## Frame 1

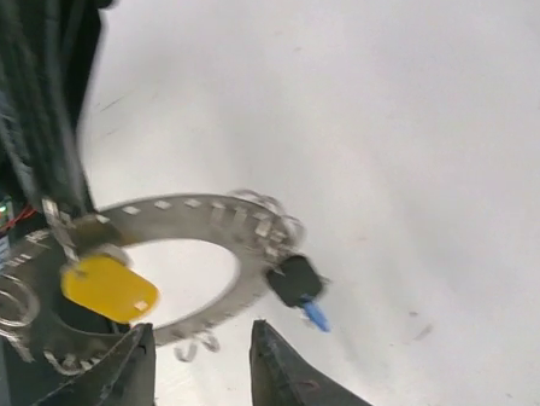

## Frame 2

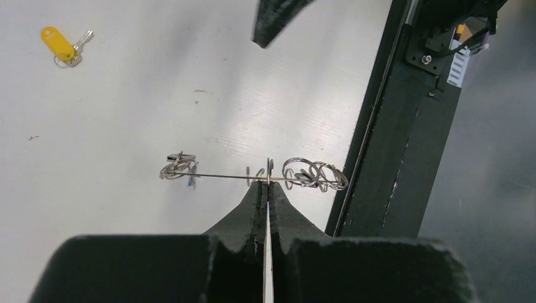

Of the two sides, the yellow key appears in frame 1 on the left.
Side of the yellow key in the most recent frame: left.
